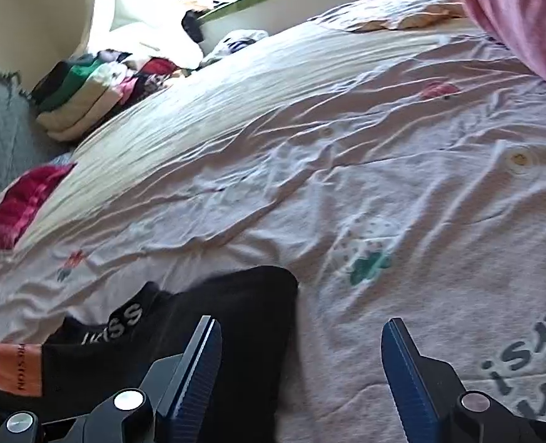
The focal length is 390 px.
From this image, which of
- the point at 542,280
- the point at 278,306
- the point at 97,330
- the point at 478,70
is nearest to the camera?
the point at 542,280

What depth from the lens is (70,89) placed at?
1.69m

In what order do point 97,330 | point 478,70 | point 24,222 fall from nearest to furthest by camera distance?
point 97,330, point 478,70, point 24,222

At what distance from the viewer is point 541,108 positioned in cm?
31.4

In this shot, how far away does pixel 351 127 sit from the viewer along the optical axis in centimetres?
45.4

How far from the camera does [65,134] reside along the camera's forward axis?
1.77 meters

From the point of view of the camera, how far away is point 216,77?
4.020ft

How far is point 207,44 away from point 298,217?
2.57 meters

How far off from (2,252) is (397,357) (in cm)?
94.0

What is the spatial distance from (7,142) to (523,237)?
6.176 ft

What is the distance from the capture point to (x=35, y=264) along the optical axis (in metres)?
0.64

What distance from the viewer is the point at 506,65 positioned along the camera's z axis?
411mm

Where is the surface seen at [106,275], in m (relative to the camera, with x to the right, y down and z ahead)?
(-0.218, 0.069, 0.464)

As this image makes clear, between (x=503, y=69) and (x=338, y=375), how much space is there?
1.460ft

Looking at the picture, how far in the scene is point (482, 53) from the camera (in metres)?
0.46

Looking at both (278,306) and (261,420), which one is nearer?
(261,420)

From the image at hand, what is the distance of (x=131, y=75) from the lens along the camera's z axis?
6.015 feet

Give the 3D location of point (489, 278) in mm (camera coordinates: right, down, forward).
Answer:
(133, 35, 208)

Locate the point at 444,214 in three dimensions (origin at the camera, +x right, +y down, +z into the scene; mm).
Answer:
(127, -6, 264)

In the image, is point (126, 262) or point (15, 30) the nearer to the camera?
point (126, 262)

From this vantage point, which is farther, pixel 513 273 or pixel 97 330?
pixel 97 330

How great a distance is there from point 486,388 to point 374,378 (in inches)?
2.51

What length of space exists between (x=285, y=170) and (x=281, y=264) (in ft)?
0.54
